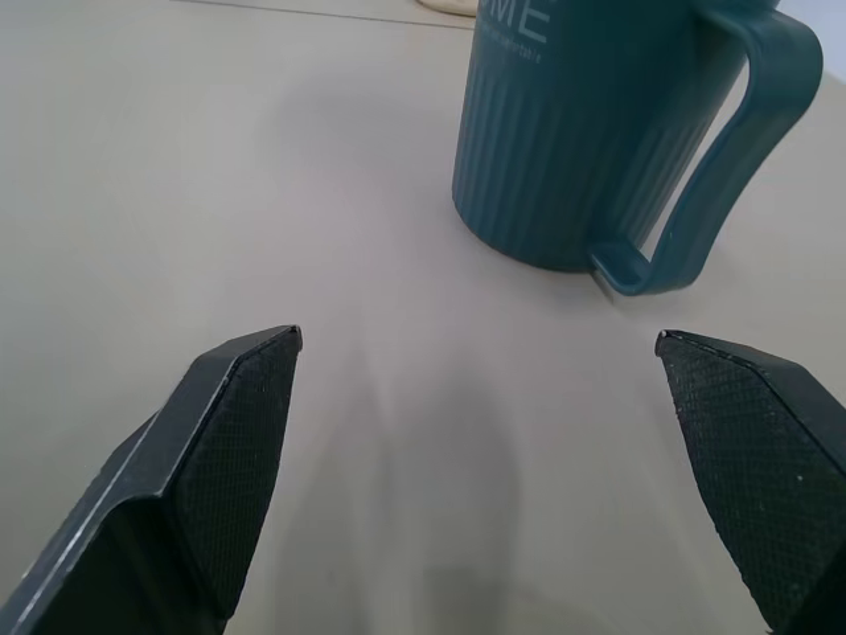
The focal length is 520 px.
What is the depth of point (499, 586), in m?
0.11
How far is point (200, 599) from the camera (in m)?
0.07
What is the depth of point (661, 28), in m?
0.13
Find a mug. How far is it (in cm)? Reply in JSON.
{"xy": [595, 146], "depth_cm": 15.2}
